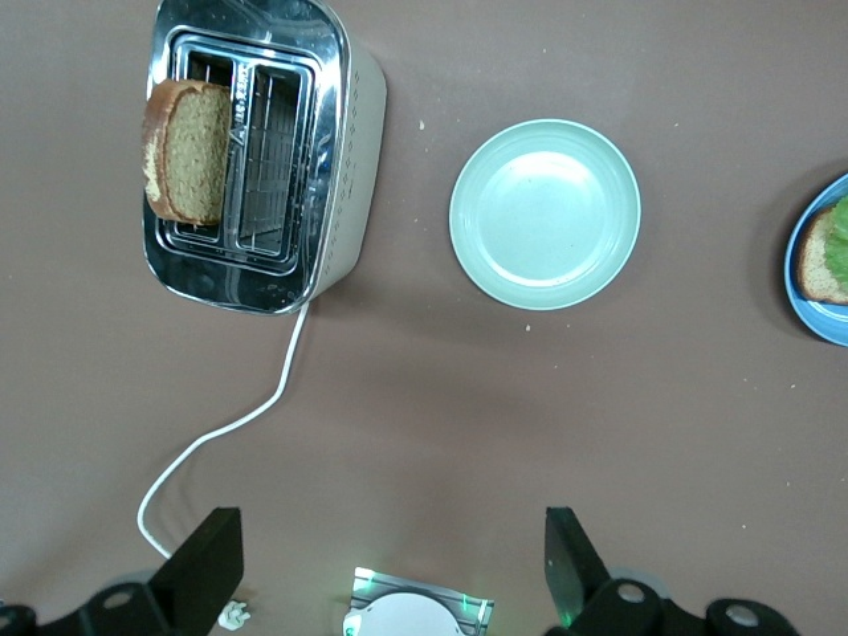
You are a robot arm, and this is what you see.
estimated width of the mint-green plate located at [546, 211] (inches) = 7.8
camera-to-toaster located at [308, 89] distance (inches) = 14.8
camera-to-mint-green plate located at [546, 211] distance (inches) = 21.8
